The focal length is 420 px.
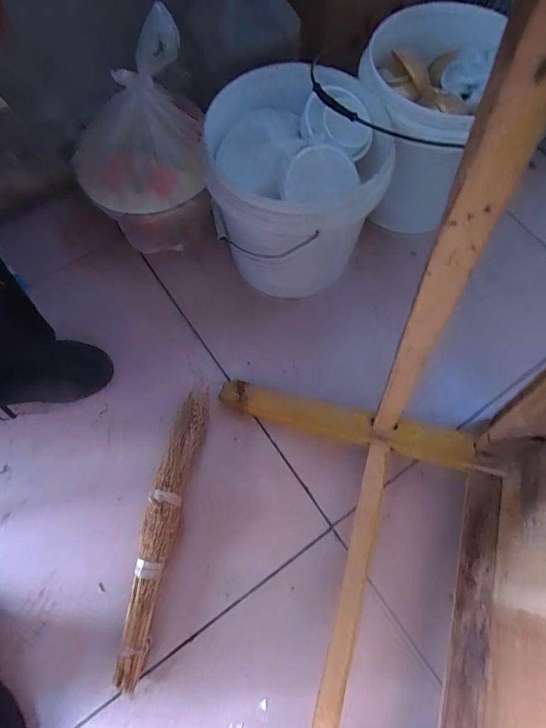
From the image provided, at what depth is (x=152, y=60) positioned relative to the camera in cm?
57.1

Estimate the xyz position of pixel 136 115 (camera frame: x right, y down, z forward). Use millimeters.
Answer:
(-198, -361, 604)

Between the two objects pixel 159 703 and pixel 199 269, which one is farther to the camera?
pixel 199 269

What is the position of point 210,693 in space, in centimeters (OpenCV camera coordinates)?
(-7.5, 39.8, 50.2)

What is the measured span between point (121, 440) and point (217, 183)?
1.277 feet

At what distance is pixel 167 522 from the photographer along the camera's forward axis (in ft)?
1.74

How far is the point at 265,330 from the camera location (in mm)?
670

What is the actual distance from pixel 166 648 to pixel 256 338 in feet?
1.43

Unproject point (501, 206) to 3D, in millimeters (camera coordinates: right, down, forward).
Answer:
(112, -77, 204)

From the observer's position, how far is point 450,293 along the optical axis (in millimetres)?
268

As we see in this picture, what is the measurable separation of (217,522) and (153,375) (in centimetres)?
24.3

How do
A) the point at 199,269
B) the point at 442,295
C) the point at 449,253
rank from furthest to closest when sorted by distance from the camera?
1. the point at 199,269
2. the point at 442,295
3. the point at 449,253

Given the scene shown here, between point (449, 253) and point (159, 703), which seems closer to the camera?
point (449, 253)

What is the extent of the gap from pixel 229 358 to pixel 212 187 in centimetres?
25.3

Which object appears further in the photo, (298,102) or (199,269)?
(199,269)

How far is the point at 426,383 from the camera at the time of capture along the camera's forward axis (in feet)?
2.36

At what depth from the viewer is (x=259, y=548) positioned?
1.859ft

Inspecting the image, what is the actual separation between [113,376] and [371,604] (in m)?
0.49

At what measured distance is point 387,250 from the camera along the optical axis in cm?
77.1

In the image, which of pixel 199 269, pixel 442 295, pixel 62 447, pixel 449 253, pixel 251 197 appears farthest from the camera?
pixel 199 269

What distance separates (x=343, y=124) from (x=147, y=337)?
419 millimetres

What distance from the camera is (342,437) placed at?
1.897 feet

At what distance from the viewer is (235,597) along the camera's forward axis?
1.777ft
